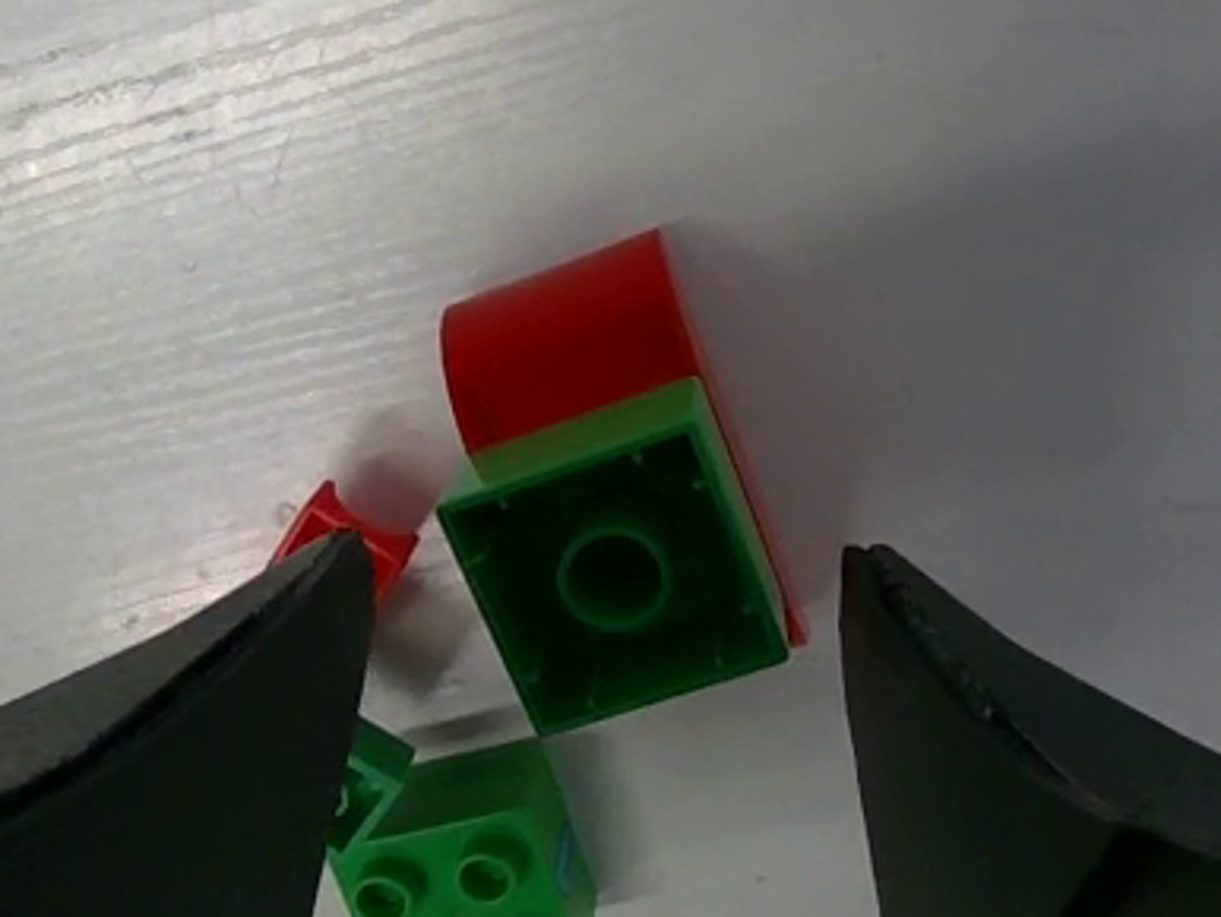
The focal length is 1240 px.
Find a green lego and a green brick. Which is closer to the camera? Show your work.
Green lego: at (602, 532), depth ≈ 13.8 cm
Green brick: at (378, 766), depth ≈ 16.6 cm
Comparison: 13.8 < 16.6
Closer: green lego
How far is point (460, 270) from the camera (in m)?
0.173
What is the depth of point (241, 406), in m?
0.181
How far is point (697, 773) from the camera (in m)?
0.195
